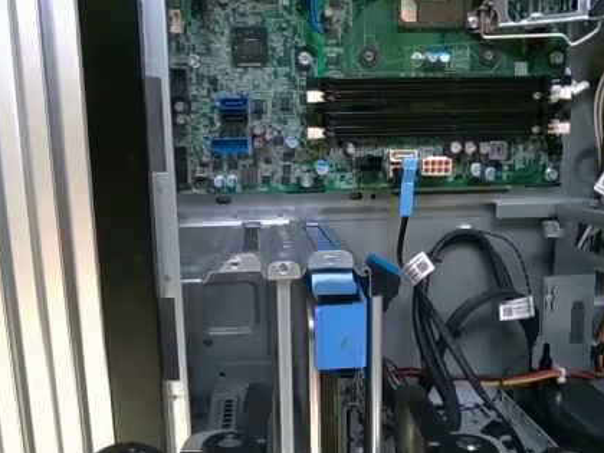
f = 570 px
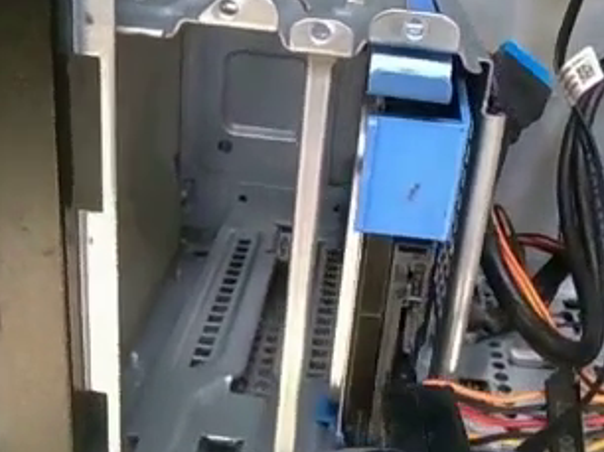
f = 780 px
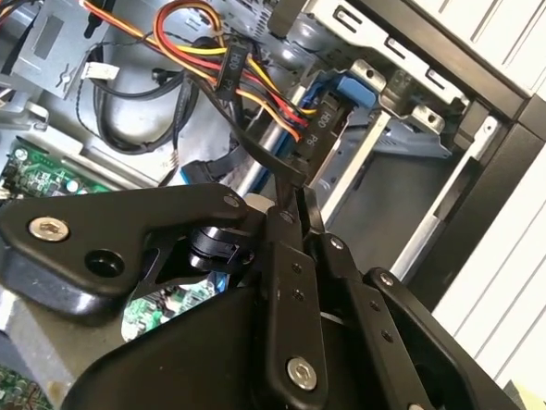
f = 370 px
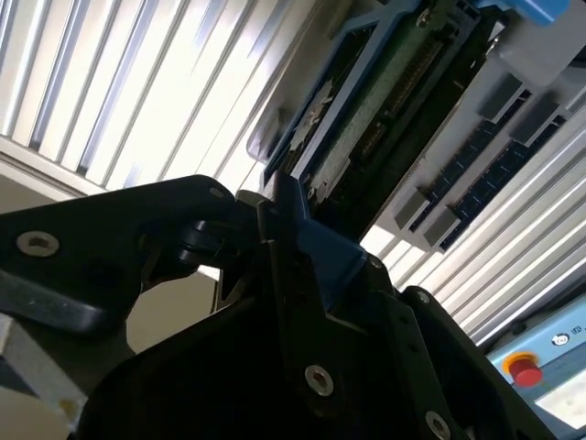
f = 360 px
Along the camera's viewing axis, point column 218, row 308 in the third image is 79mm out.
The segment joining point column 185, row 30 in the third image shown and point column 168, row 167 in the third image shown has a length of 109mm.
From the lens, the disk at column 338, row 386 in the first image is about 231mm away.
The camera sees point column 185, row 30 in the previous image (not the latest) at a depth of 286mm.
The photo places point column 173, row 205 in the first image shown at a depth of 200mm.
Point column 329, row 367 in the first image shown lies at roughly 224mm from the camera.
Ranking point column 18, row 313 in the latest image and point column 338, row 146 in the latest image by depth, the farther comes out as point column 338, row 146 in the latest image.
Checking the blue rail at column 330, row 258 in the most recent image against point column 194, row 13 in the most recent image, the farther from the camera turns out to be point column 194, row 13 in the most recent image.
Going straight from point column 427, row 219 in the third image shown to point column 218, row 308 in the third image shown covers 124mm.
